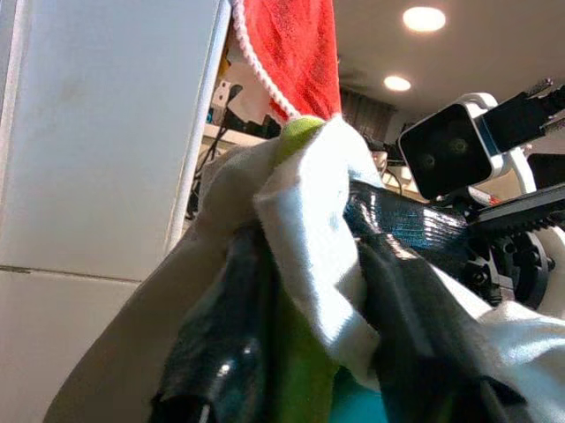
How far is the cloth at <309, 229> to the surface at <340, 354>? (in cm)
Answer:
Roughly 2.3 cm.
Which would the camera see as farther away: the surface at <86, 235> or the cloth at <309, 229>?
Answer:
The surface at <86, 235>.
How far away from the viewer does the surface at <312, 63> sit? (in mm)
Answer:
Roughly 387 mm.
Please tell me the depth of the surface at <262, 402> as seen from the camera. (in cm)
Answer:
Roughly 6.3 cm.
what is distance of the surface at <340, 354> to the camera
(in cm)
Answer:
Roughly 6.4 cm.
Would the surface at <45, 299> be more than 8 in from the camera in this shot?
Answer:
Yep.
